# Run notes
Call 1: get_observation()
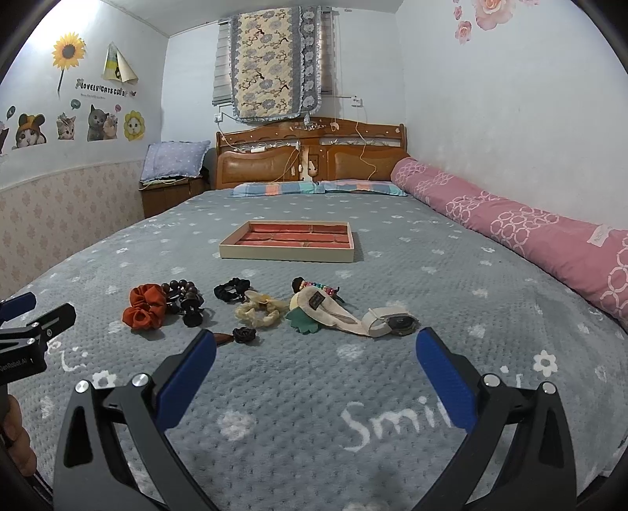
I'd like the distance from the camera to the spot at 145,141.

1.76 meters.

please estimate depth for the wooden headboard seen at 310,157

2.00 meters.

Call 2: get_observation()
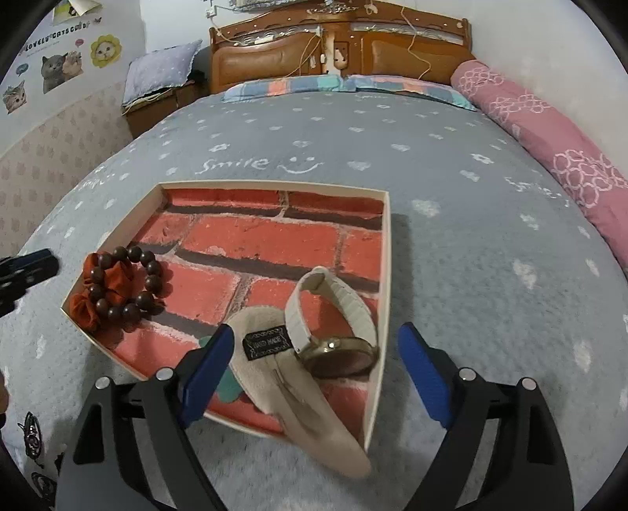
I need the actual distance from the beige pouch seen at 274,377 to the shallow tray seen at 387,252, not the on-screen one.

0.13 meters.

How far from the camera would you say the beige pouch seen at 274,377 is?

0.13 meters.

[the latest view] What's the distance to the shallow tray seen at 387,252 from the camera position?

0.19 meters.

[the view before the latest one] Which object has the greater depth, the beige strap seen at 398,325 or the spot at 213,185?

The spot at 213,185.

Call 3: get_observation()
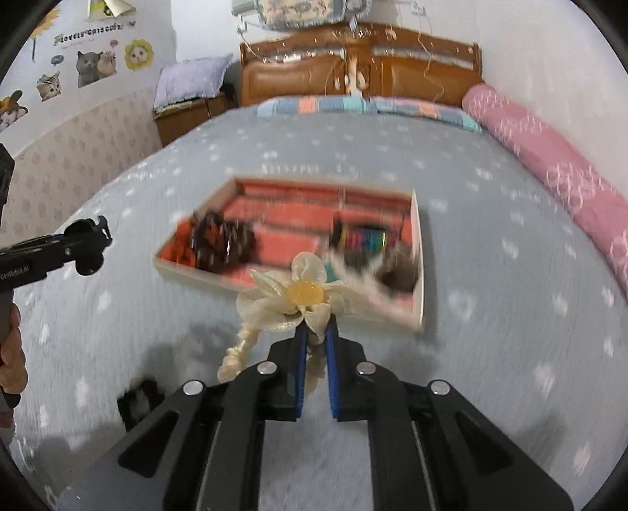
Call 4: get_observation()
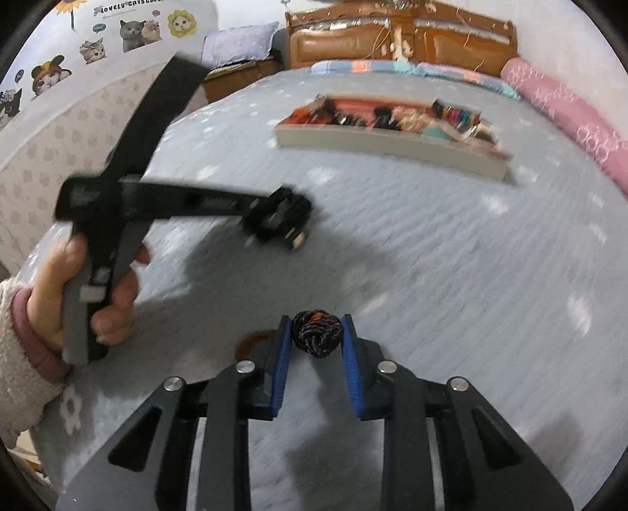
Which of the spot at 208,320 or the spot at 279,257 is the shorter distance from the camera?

The spot at 208,320.

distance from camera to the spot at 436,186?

0.23 meters.

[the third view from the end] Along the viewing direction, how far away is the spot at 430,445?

0.11 meters.

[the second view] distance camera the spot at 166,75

1.04 meters.

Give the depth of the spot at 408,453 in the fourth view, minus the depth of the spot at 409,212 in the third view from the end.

-0.24 meters.

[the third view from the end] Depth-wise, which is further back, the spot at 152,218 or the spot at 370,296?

The spot at 152,218.

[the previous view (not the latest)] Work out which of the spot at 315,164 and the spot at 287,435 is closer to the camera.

The spot at 287,435.

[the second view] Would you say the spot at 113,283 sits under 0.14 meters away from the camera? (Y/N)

N.

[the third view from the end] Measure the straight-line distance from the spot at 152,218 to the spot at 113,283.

0.14 meters.

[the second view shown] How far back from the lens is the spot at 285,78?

1.02 meters.

